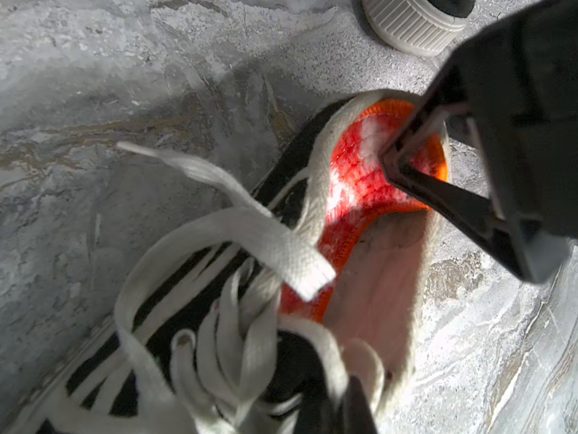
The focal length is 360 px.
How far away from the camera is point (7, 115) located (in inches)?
6.21

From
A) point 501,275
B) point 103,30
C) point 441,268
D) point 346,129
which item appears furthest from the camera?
point 501,275

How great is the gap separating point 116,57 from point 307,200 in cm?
11.6

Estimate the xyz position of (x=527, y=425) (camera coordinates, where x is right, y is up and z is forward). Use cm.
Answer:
(18.5, -15.1, 26.2)

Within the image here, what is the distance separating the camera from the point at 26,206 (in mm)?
157

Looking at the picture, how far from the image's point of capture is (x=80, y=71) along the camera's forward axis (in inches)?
6.64

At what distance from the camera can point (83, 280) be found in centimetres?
16.2

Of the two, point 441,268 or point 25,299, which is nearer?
point 25,299

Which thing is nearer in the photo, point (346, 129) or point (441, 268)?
point (346, 129)

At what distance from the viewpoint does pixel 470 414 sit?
0.785ft

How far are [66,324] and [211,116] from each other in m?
0.105

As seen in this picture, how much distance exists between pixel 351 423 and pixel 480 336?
22.2 cm

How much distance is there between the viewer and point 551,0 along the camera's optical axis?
7.6cm

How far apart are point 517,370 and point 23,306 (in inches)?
12.26

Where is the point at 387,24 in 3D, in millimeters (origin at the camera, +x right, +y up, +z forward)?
(64, 117, 219)

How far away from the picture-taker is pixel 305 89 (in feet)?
0.699

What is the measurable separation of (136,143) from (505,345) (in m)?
0.281

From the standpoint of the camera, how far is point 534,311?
0.281 meters

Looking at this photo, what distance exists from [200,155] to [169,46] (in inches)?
2.09

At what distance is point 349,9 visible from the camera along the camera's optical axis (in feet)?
0.765

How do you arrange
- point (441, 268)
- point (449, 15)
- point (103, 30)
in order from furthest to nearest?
point (441, 268), point (449, 15), point (103, 30)

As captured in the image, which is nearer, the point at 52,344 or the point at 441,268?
the point at 52,344

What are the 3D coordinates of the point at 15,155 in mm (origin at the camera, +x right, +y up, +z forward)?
(-106, 23, 157)
